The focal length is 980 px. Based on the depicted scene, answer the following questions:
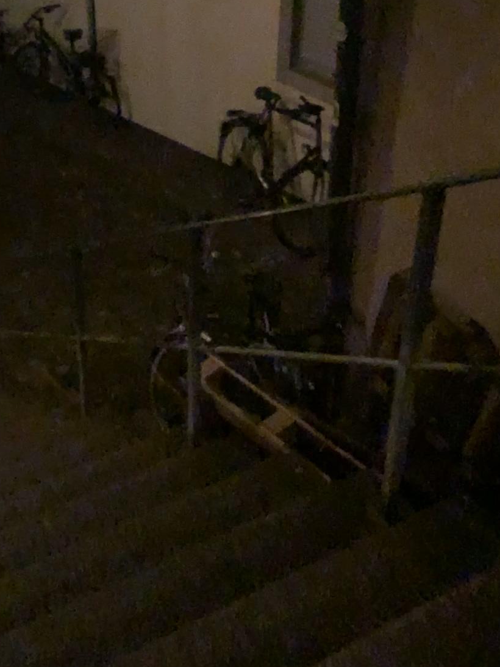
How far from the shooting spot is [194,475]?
3.11 metres

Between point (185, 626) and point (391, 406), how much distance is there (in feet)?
2.18

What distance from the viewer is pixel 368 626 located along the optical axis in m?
1.95

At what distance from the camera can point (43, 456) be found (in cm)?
378

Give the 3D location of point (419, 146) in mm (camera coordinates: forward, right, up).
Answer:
(3942, 672, 748)

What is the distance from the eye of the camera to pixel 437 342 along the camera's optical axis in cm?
414

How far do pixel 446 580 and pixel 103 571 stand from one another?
89cm

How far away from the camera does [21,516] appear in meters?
3.10

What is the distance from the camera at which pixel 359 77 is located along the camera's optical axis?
3855 mm

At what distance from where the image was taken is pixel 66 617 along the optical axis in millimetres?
2244

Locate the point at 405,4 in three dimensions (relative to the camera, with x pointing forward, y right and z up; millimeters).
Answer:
(3742, 590, 1254)

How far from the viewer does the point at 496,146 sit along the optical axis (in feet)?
11.9

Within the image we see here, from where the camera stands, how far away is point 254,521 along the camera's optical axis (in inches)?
99.6

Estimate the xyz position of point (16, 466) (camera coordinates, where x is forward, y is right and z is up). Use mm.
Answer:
(3750, -905, -516)
